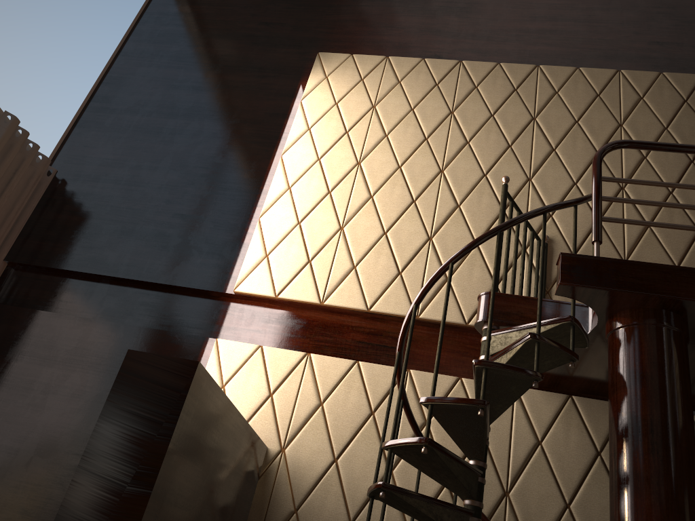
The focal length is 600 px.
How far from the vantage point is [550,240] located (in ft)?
12.7

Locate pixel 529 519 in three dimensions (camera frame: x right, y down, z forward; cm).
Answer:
(91, 129, 301)

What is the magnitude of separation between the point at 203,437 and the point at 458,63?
3.67m

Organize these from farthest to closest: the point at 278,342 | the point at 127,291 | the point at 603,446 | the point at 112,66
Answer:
the point at 112,66
the point at 127,291
the point at 278,342
the point at 603,446

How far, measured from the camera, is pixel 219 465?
2.66 metres

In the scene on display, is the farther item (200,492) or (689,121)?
(689,121)

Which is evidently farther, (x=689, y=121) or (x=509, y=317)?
(x=689, y=121)

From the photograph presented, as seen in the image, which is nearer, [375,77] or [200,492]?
[200,492]

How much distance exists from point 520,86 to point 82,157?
3.47 m

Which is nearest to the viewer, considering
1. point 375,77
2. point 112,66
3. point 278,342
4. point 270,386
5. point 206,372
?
point 206,372

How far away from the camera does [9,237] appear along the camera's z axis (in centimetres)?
434

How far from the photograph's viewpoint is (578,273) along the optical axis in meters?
2.55

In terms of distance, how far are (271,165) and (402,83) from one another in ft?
4.13

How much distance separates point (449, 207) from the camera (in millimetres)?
4094

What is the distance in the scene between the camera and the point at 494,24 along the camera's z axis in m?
5.11

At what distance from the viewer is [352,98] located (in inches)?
187

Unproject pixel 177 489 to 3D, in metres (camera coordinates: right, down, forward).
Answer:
(-0.64, 0.86, 2.27)

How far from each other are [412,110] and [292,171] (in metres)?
1.06

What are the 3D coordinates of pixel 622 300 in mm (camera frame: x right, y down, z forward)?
(1152, 167, 2526)

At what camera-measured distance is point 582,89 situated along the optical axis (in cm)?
455

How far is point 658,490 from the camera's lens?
2.16 metres

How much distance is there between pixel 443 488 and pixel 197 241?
90.2 inches

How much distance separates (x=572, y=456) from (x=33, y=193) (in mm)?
4107
